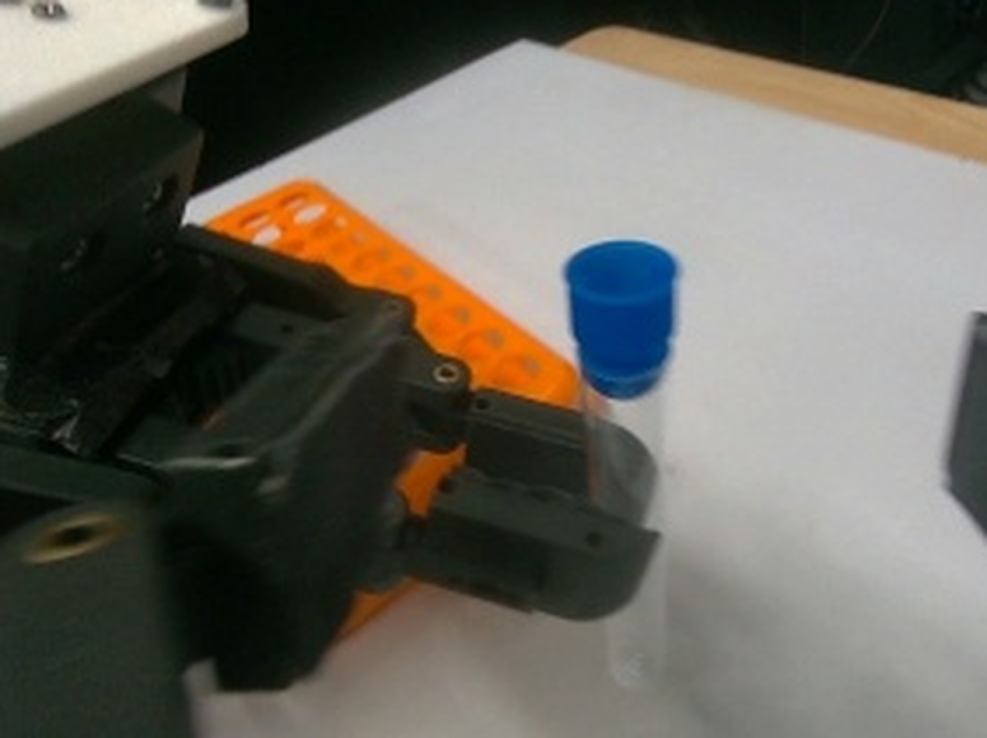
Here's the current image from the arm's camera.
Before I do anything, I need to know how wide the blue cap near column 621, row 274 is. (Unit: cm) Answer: I'd say 1.4 centimetres.
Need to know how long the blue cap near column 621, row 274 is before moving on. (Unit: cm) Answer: Around 2.3 centimetres long.
